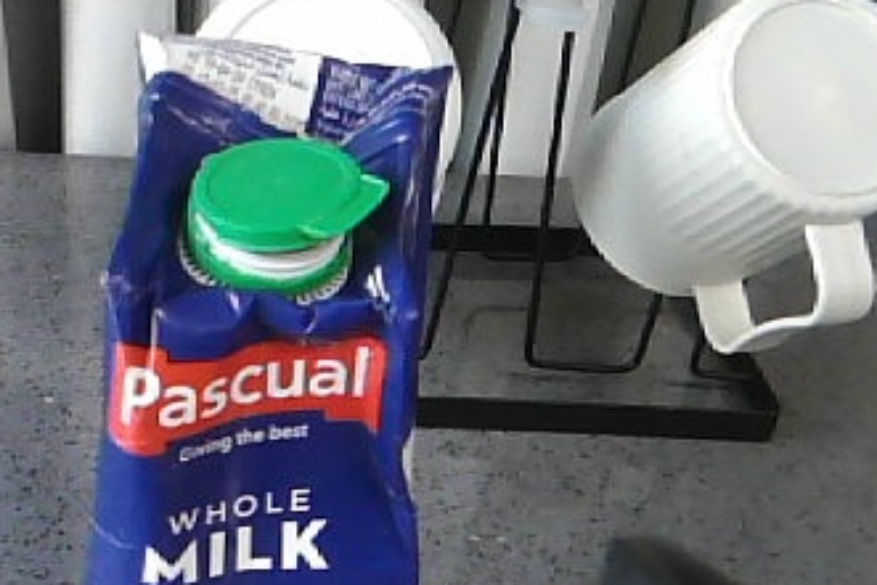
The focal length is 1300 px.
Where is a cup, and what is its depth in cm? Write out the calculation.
Location: (785, 125)
Endpoints: (679, 47), (872, 296)
Size in the image = sqrt((872 - 679)^2 + (296 - 47)^2) = 315 px
Physical size ≈ 9.4 cm
Depth = focal length * physical size / size in the image = 1300 * 9.4 / 315 = 38.8 cm
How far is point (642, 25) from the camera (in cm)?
61.1
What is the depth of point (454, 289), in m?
0.55
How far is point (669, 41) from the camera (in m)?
0.61
